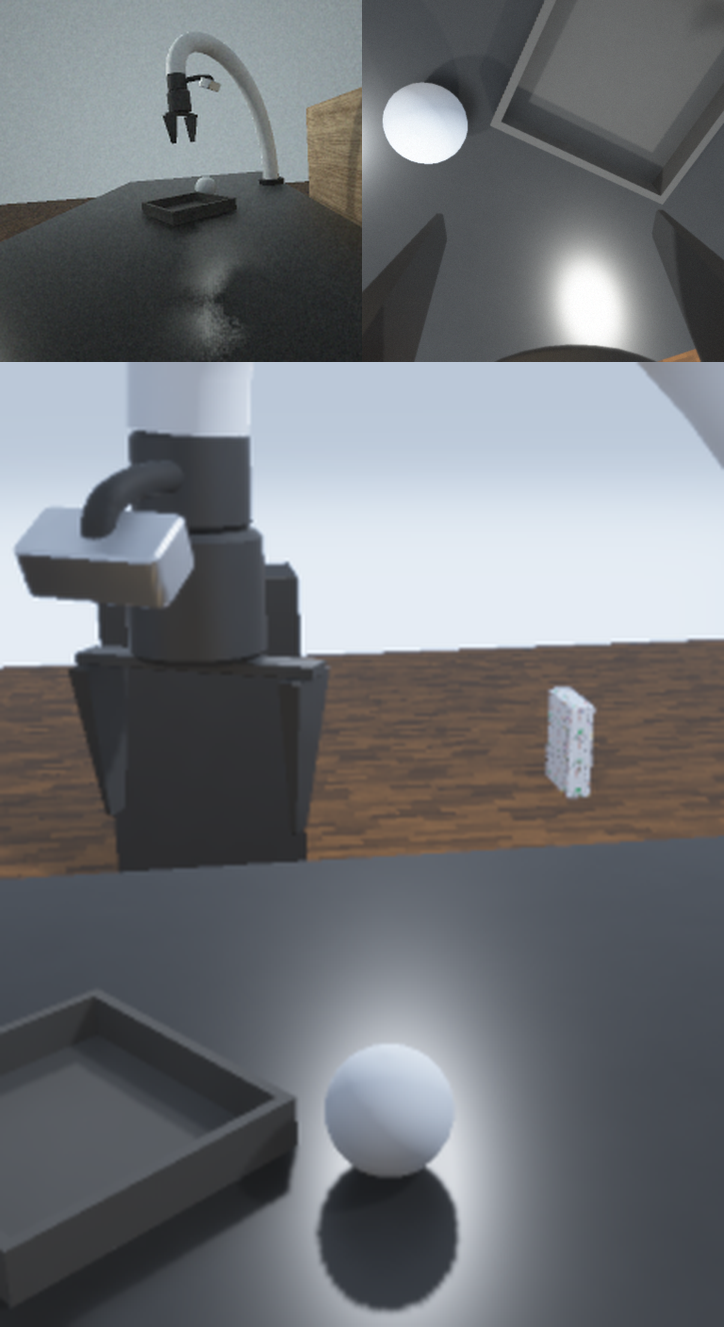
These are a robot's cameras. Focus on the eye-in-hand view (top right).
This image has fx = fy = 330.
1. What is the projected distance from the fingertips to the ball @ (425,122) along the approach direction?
Approx. 11.5 cm.
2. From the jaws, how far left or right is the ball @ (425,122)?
Maybe 8.8 cm left.
